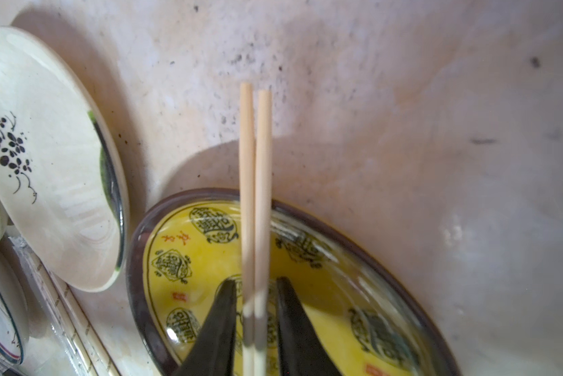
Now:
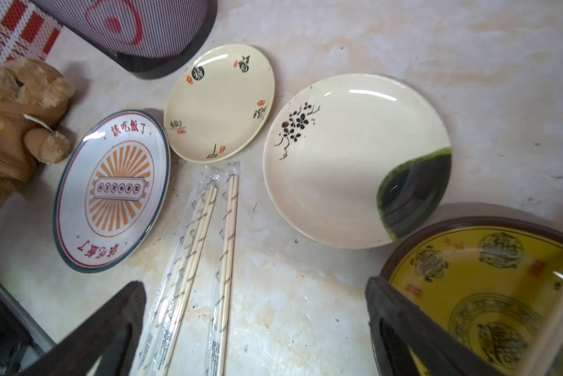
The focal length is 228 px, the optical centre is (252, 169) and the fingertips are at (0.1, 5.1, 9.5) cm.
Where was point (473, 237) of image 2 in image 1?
[184, 220]
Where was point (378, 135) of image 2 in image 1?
[66, 114]
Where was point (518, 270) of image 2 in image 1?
[240, 238]
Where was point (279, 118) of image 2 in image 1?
out of view
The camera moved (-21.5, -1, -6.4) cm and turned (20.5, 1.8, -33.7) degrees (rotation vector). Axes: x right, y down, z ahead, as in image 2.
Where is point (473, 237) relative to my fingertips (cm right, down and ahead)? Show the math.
Same point in image 1: (184, 220)
Lens distortion: small
With the camera's turn undone = (184, 220) rotated by (-20.5, -1.8, 33.7) degrees = (123, 254)
Shift in x = 123 - 473 = -350 px
Pixels from centre = 123 - 252 = -129 px
Depth = (focal length × move right - pixels from centre × move ahead) / shift = (228 × (-21.5) - (-129) × (-6.4)) / (-350) = (-4902 - 825.6) / (-350) = -5727.6 / (-350) = 16.4 cm
Right of the camera ≈ 16.0 cm
Down from the camera ≈ 4.6 cm
From the fingertips = (right, down, depth) - fingertips = (16.0, 4.6, 16.4) - (0.1, 5.1, 9.5) = (15.9, -0.5, 6.9) cm
Between the fingers? no
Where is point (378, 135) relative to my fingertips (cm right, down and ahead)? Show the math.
Same point in image 1: (66, 114)
Lens distortion: small
With the camera's turn undone = (66, 114) rotated by (-20.5, -1.8, 33.7) degrees = (108, 103)
Shift in x = 108 - 378 = -270 px
Pixels from centre = 108 - 252 = -144 px
Depth = (focal length × move right - pixels from centre × move ahead) / shift = (228 × (-21.5) - (-144) × (-6.4)) / (-270) = (-4902 - 921.6) / (-270) = -5823.6 / (-270) = 21.6 cm
Right of the camera ≈ 12.0 cm
Down from the camera ≈ -3.0 cm
From the fingertips = (right, down, depth) - fingertips = (12.0, -3.0, 21.6) - (0.1, 5.1, 9.5) = (11.9, -8.1, 12.1) cm
Between the fingers? no
